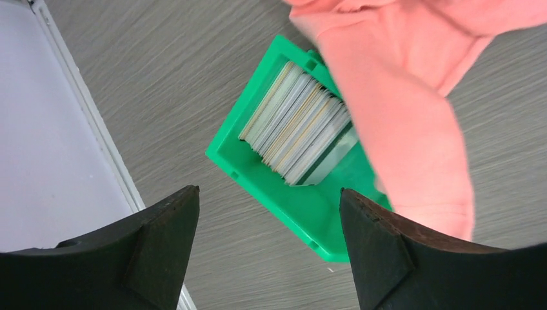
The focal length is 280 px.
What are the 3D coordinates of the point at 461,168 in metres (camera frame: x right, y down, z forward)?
(0.113, 0.007, 0.166)

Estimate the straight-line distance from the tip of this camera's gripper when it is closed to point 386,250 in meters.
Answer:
0.07

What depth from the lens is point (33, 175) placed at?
0.36 metres

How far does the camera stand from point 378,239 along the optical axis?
94 millimetres

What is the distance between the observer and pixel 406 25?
20.7 cm

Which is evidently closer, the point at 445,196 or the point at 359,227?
the point at 359,227

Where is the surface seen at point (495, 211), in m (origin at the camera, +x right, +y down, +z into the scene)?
(0.199, 0.049, 0.247)

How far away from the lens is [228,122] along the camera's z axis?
235mm

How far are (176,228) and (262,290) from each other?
0.28 m

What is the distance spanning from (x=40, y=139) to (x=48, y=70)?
0.12m

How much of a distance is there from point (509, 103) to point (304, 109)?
0.17 metres

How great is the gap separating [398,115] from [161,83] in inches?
11.33

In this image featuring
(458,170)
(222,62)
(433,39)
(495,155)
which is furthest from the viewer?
(222,62)

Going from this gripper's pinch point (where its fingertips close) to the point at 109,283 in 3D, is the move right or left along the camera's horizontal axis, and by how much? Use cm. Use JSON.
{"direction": "left", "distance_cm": 3.8}

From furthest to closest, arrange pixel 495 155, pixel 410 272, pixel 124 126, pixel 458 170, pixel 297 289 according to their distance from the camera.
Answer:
pixel 124 126 > pixel 297 289 > pixel 495 155 > pixel 458 170 > pixel 410 272

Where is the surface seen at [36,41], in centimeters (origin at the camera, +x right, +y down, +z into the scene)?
(-36.6, -17.8, 42.6)

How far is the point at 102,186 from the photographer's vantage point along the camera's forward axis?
0.43 metres

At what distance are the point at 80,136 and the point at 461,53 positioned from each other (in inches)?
19.71

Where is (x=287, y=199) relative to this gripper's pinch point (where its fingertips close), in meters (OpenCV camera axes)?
(0.015, 0.021, 0.100)

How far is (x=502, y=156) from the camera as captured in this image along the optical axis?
0.24 m

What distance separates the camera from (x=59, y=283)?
5.4cm

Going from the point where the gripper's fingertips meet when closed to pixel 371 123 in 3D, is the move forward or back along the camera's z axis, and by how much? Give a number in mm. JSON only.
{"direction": "forward", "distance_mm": 31}

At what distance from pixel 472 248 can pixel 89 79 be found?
471 millimetres

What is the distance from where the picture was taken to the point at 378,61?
0.605 feet

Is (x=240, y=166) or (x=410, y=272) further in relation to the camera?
(x=240, y=166)

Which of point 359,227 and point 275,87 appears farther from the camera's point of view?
point 275,87

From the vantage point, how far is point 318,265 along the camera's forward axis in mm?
322
